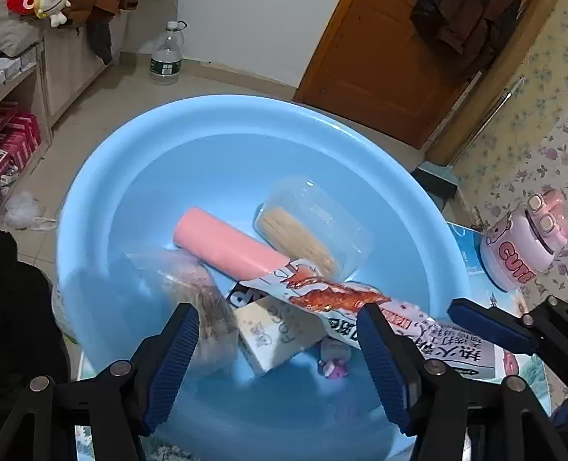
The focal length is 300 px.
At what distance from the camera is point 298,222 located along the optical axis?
26.0 cm

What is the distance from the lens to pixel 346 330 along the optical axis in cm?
14.7

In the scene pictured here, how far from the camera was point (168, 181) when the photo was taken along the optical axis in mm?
197

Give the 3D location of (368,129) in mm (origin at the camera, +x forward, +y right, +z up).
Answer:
(1659, 501, 598)

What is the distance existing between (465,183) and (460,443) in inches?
69.48

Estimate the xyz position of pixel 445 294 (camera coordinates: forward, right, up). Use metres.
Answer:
(0.184, 0.113, -0.044)

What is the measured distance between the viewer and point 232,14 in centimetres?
114.2

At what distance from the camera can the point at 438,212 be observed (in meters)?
0.218

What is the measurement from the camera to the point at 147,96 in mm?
1171

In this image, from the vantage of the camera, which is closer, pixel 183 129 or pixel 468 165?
pixel 183 129

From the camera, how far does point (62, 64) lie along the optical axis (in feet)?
2.312

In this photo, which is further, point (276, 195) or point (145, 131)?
point (276, 195)

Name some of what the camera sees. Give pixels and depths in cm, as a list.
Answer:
- pink roll (229,248): 21.1 cm
- light blue basin (123,212): 15.7 cm
- pink cartoon cup (523,242): 31.0 cm
- wooden door (401,27): 115.5 cm
- small white box (274,334): 18.8 cm

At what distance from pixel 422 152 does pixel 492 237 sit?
1.635 meters

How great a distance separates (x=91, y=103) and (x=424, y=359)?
143.5cm

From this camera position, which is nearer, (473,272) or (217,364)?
(217,364)

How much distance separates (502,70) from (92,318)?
182.5cm

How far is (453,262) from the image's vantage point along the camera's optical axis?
19.2cm
